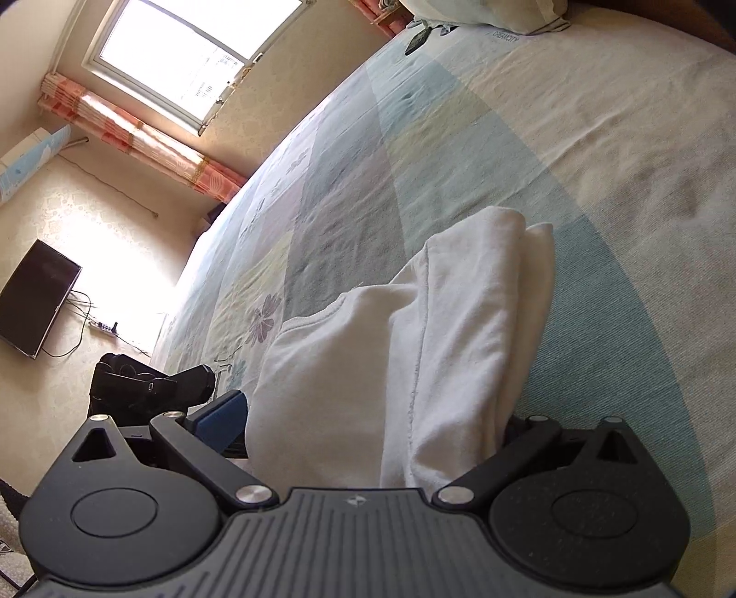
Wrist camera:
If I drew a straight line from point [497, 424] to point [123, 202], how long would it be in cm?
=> 308 cm
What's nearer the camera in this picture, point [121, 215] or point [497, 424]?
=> Point [497, 424]
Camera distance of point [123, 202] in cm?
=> 225 cm
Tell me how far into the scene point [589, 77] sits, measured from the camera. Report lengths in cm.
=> 24 cm
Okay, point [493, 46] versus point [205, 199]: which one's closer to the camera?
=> Point [493, 46]
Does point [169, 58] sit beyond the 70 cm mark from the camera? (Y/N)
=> Y
